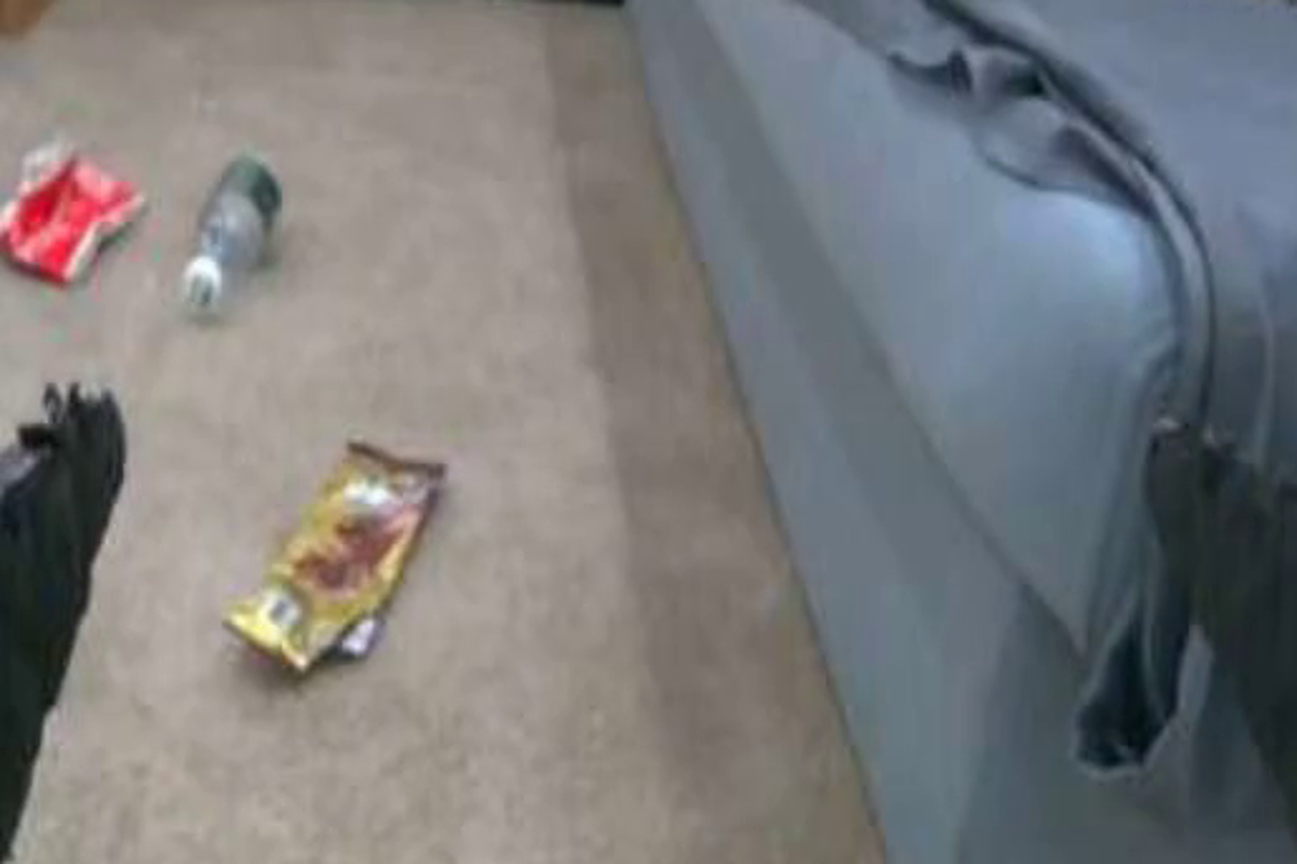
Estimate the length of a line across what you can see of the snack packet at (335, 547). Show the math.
True size ≈ 7.8 cm
Edge pixels: (300, 522), (394, 590)
Size in the image = sqrt((394 - 300)^2 + (590 - 522)^2) = 116 px
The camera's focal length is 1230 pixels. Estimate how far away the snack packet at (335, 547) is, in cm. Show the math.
Depth = focal length * true size / size in the image = 1230 * 7.8 / 116 = 82.7 cm
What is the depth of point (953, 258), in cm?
53.2
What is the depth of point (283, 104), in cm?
145.5
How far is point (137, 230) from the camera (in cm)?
116.0
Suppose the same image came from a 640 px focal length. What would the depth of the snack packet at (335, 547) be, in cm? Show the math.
Depth = focal length * true size / size in the image = 640 * 7.8 / 116 = 43.0 cm
